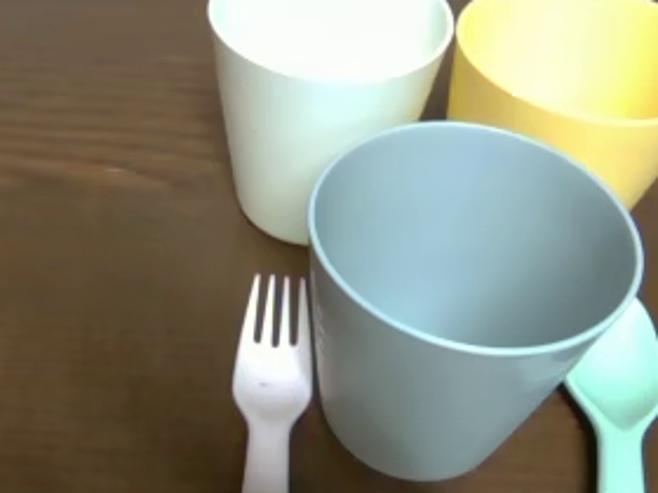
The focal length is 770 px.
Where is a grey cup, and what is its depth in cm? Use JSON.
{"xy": [475, 238], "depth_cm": 21.9}
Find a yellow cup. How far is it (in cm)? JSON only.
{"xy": [591, 71], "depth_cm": 25.8}
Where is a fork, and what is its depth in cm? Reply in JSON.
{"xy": [271, 372], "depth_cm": 24.9}
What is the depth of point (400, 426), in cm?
19.8
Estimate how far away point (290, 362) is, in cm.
25.2
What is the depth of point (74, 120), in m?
0.340
